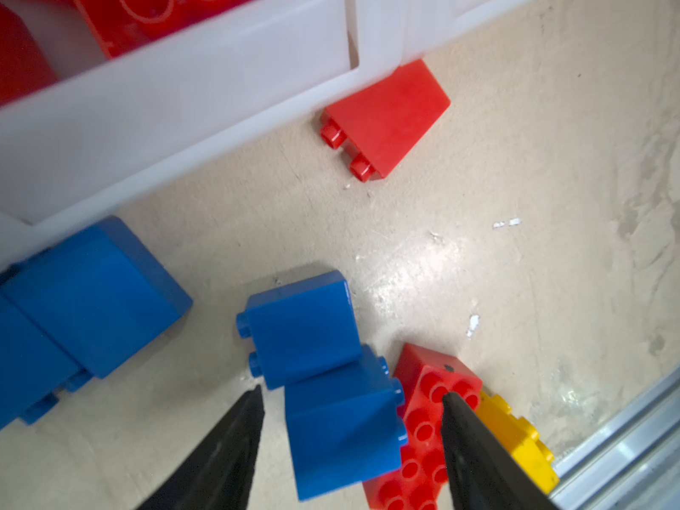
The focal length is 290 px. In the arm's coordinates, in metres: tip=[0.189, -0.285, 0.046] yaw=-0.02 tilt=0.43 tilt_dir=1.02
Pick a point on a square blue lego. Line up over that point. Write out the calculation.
Square blue lego: pixel (346, 426)
Where the gripper would land: (349, 404)
Error right in the image ≈ -0.001 m
Error up in the image ≈ -0.007 m
Image right, in the arm's axes = (cos(yaw), sin(yaw)) = (cos(-0.02), sin(-0.02)) = (1.000, -0.020)
Image up, in the arm's axes = (-sin(yaw), cos(yaw)) = (0.020, 1.000)
Move = error right × image right + error up × image up = -0.001 × (1.000, -0.020) + (-0.007) × (0.020, 1.000) = (-0.001, -0.007) m
New position = tip + move = (0.189, -0.285) + (-0.001, -0.007) = (0.188, -0.292) m
Length of the move = √((-0.001)² + (-0.007)²) = 0.007 m
Lined up already (within 0.02 m)? 0.007 < 0.02, so yes
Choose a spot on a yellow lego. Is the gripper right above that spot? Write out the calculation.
Yellow lego: pixel (516, 432)
Where the gripper would land: (349, 404)
Error right in the image ≈ 0.075 m
Error up in the image ≈ -0.027 m
Image right, in the arm's axes = (cos(yaw), sin(yaw)) = (cos(-0.02), sin(-0.02)) = (1.000, -0.020)
Image up, in the arm's axes = (-sin(yaw), cos(yaw)) = (0.020, 1.000)
Move = error right × image right + error up × image up = 0.075 × (1.000, -0.020) + (-0.027) × (0.020, 1.000) = (0.074, -0.029) m
New position = tip + move = (0.189, -0.285) + (0.074, -0.029) = (0.263, -0.314) m
Length of the move = √(0.074² + (-0.029)²) = 0.079 m
Lined up (within 0.02 m)? 0.079 ≥ 0.02, so no
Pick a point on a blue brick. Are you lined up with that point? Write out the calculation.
Blue brick: pixel (297, 319)
Where the gripper would land: (349, 404)
Error right in the image ≈ -0.015 m
Error up in the image ≈ 0.025 m
Image right, in the arm's axes = (cos(yaw), sin(yaw)) = (cos(-0.02), sin(-0.02)) = (1.000, -0.020)
Image up, in the arm's axes = (-sin(yaw), cos(yaw)) = (0.020, 1.000)
Move = error right × image right + error up × image up = -0.015 × (1.000, -0.020) + 0.025 × (0.020, 1.000) = (-0.014, 0.025) m
New position = tip + move = (0.189, -0.285) + (-0.014, 0.025) = (0.175, -0.260) m
Length of the move = √((-0.014)² + 0.025²) = 0.029 m
Lined up (within 0.02 m)? 0.029 ≥ 0.02, so no
